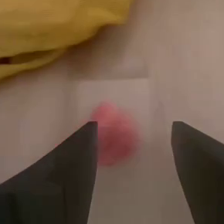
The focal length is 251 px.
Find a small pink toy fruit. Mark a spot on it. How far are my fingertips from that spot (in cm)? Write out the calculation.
Where the fingertips would meet: at (138, 129), depth ≈ 10.9 cm
Small pink toy fruit: at (114, 131), depth ≈ 12.4 cm
Ahead = object depth − fingertip depth = 12.4 − 10.9 = 1.5 cm
Right of the fingertips ≈ -1.0 cm
Down from the fingertips ≈ 0.4 cm
Total distance = √(ahead² + right² + down²) = √(1.5² + (-1.0)² + 0.4²) = 1.8 cm
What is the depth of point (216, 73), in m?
0.142
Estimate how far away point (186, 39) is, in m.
0.150
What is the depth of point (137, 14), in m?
0.157
